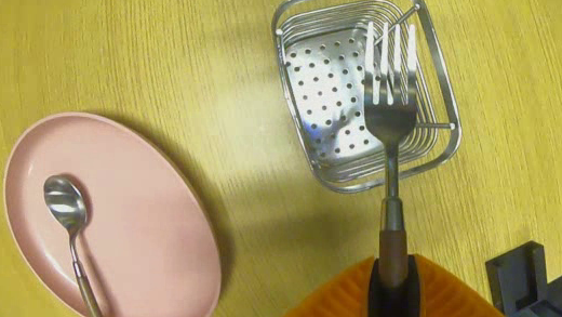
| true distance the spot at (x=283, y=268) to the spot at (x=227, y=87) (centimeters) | 16.3 |
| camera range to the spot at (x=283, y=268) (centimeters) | 27.0 |
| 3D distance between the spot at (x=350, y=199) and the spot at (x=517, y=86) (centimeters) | 18.2 |
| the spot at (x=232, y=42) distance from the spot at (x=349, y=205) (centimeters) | 16.6 |
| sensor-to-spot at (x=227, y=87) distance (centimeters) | 26.0 |
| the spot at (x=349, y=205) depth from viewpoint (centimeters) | 26.2 |
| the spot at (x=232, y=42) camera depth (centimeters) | 25.7 |
